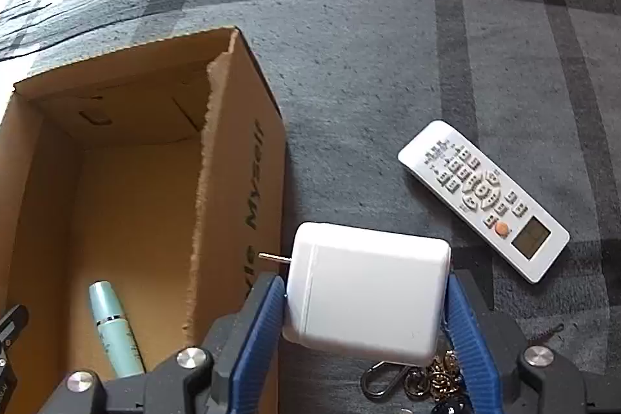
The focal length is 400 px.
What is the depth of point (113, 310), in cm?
24.0
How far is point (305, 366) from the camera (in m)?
0.242
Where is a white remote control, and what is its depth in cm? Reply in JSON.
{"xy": [449, 163], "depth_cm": 27.7}
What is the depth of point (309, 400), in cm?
23.4
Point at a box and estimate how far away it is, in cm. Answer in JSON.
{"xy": [134, 169], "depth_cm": 30.4}
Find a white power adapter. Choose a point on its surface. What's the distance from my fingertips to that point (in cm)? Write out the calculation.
Where the fingertips would meet: at (369, 288), depth ~ 12.9 cm
White power adapter: at (364, 291), depth ~ 11.0 cm
Ahead = object depth - fingertip depth = 11.0 - 12.9 = -1.9 cm
Right of the fingertips ~ -0.2 cm
Down from the fingertips ~ -0.5 cm
Total distance = sqrt(ahead**2 + right**2 + down**2) = sqrt((-1.9)**2 + (-0.2)**2 + (-0.5)**2) = 2.0 cm
